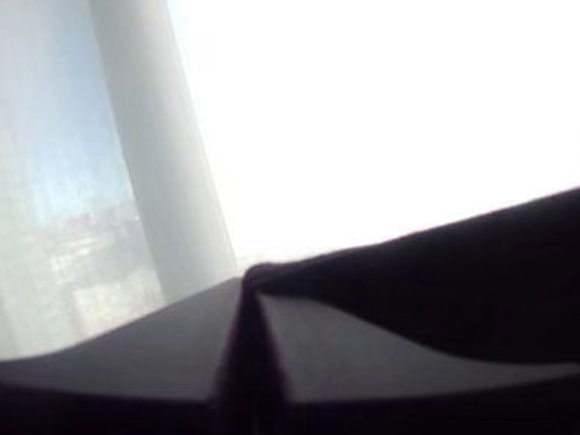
(1) Kindly provide the distance between pixel column 524, row 89 and pixel column 322, row 121. Answer in cm.
Solution: 39.1 cm
(2) Measure how far pixel column 36, row 254 and pixel column 152, row 137 are from each other. Answer in cm.
Solution: 31.5 cm
(3) Distance of pixel column 540, row 160 from the lens (cm)?
Solution: 85.3 cm
(4) Range to pixel column 36, row 254 (cm)?
Solution: 84.6 cm
(5) Pixel column 174, row 87 is how far from the camera (cm)?
Solution: 83.0 cm
(6) From the camera, how far is pixel column 524, row 89 (cm)?
Solution: 84.1 cm
(7) the depth at pixel column 26, row 183 (cm)?
Solution: 83.6 cm
(8) Need depth of pixel column 152, row 137 from the camera. Answer in cm.
Solution: 83.6 cm
